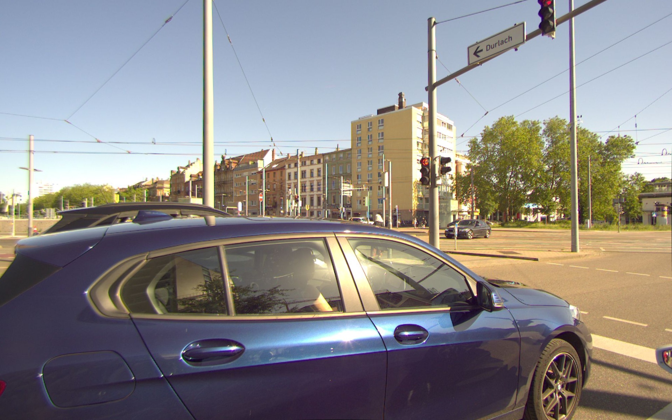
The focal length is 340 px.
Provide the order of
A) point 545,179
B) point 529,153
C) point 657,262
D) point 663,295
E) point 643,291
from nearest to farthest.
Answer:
1. point 663,295
2. point 643,291
3. point 657,262
4. point 529,153
5. point 545,179

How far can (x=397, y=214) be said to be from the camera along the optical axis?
228 ft

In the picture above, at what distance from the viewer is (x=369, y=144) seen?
2952 inches

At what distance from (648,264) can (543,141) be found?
69023 mm

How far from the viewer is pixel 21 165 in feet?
80.2

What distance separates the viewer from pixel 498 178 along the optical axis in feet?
203

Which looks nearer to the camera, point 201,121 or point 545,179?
point 201,121

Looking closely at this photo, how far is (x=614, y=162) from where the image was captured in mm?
67059

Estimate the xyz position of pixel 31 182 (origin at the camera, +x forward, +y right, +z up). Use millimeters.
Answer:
(25177, -22411, 2112)

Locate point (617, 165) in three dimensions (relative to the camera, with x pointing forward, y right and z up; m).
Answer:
(61.27, 49.55, 8.03)

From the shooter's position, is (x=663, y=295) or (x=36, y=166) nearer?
(x=663, y=295)

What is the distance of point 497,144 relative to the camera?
215 feet

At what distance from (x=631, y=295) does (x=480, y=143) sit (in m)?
68.6

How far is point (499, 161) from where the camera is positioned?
62463 mm

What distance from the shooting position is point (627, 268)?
9748 millimetres

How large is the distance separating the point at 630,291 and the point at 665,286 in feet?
4.61

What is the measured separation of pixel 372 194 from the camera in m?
73.9

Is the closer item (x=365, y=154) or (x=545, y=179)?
(x=545, y=179)

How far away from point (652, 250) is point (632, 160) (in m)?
14.4

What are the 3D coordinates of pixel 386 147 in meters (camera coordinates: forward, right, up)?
(71.62, 9.98, 13.06)

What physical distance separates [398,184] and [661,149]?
160 ft

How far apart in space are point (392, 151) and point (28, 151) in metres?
57.1

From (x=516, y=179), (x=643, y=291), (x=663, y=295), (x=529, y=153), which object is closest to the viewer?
(x=663, y=295)
